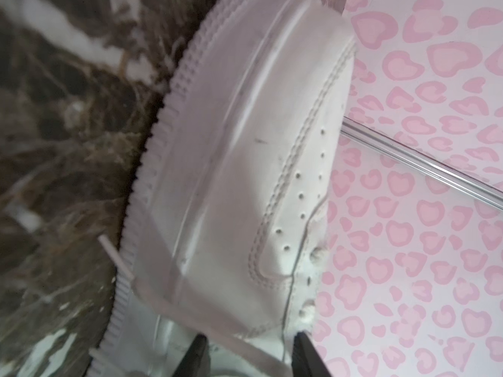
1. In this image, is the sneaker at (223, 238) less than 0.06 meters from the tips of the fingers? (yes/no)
Yes.
